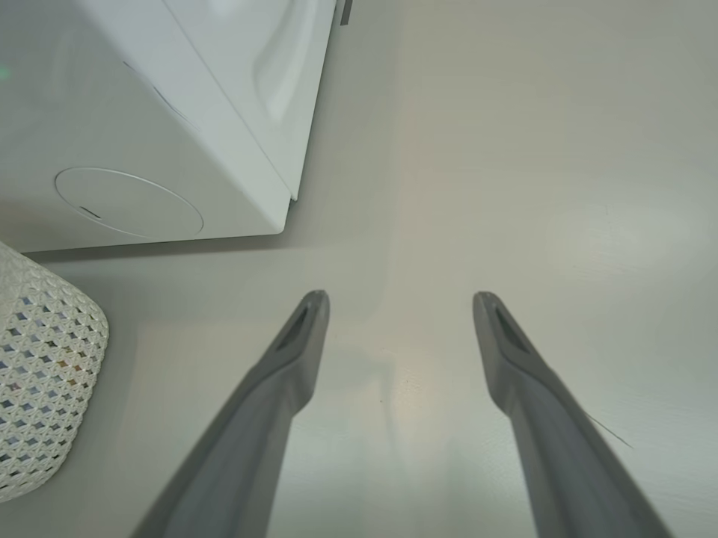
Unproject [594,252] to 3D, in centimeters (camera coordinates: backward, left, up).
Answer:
(-30.3, -20.2, 1.4)

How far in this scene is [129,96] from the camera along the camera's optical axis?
0.23 meters

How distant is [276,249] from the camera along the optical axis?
1.279ft

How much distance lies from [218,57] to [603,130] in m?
0.36

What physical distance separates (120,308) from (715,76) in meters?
0.68

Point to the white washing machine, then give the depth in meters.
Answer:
(132, 113), 0.237 meters

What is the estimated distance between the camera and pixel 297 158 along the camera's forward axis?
40.2 centimetres

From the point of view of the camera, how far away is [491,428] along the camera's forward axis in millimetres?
256

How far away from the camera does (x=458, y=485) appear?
243 mm

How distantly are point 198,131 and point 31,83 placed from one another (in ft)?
0.29

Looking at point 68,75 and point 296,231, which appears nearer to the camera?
point 68,75

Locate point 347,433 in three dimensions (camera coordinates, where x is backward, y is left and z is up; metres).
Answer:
(-0.281, 0.010, -0.130)

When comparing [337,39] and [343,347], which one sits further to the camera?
[337,39]

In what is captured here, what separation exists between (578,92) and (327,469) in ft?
1.50

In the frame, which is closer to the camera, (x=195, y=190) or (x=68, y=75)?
(x=68, y=75)

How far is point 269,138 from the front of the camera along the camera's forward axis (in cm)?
34.3

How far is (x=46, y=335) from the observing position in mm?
305

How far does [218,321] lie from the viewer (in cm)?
36.2
